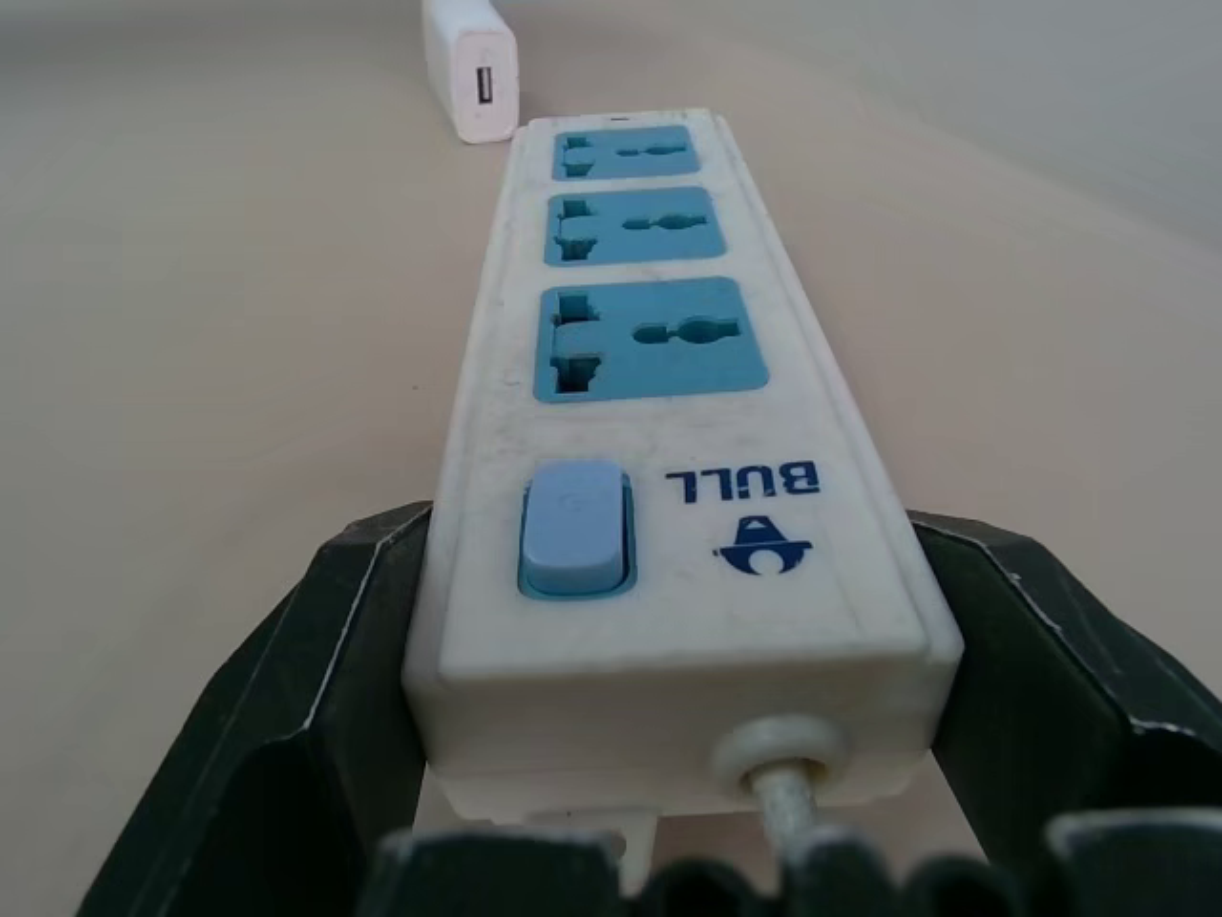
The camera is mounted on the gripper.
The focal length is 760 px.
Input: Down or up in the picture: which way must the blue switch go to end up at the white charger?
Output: Up.
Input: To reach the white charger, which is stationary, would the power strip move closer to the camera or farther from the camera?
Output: Farther.
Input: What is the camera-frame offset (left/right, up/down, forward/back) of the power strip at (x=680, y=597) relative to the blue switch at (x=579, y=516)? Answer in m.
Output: 0.010 m to the right, 0.008 m down, 0.005 m back.
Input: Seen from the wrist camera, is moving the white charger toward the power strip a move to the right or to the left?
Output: Right.
